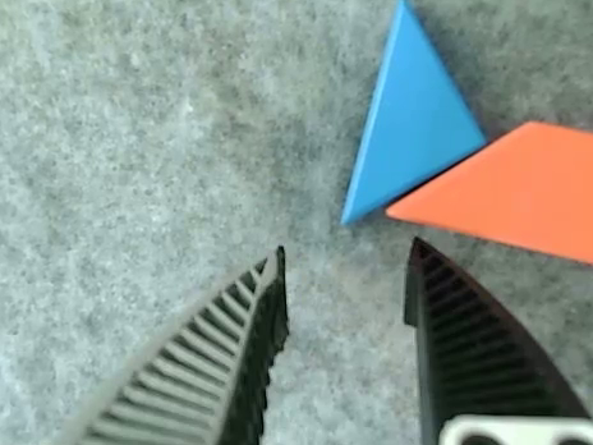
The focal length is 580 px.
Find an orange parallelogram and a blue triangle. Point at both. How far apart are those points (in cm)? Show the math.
Orange parallelogram: pixel (578, 192), depth ~ 11.2 cm
Blue triangle: pixel (412, 123), depth ~ 11.4 cm
Offset across the image ~ 3.5 cm
Depth offset = 11.4 - 11.2 = 0.2 cm
Total distance = sqrt(offset across the image**2 + depth offset**2) = sqrt(3.5**2 + 0.2**2) = 3.5 cm
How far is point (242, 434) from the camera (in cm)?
8.6
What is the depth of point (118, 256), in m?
0.134
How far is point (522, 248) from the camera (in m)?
0.124
